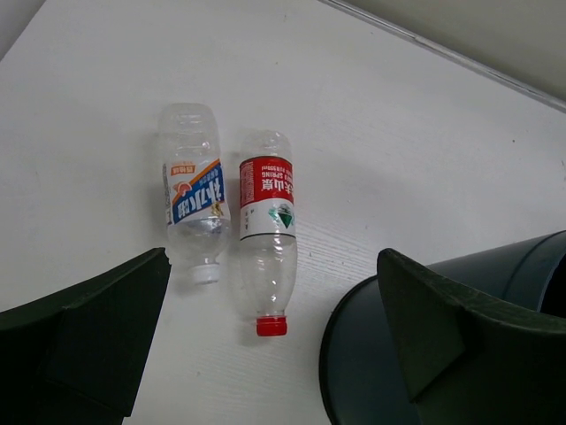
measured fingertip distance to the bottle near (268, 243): 22 cm
